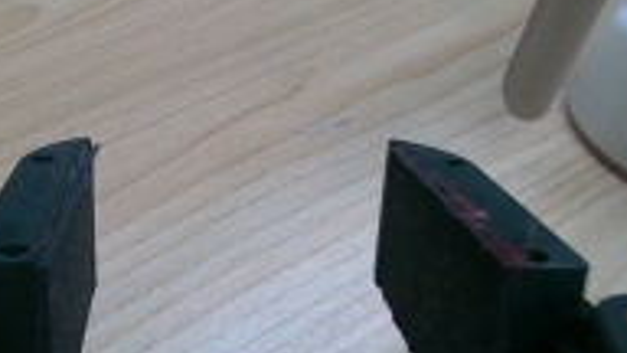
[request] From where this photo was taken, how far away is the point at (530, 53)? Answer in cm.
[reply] About 18.9 cm.
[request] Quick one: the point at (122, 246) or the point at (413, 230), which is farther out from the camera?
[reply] The point at (122, 246).
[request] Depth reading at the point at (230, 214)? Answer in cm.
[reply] About 18.6 cm.
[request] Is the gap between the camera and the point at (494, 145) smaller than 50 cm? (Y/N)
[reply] Y.
